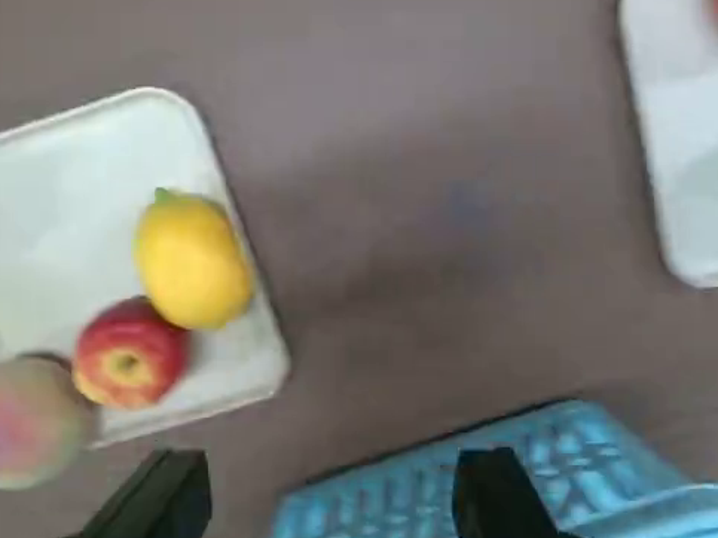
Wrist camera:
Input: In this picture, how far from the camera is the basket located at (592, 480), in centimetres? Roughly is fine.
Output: Roughly 31 cm.
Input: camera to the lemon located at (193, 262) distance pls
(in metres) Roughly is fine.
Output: 0.33 m, roughly.
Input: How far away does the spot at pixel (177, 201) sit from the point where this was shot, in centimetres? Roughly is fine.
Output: Approximately 34 cm.
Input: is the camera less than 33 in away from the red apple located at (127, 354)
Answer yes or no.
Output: Yes
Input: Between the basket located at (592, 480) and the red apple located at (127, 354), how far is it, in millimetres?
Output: I'd say 279 mm.
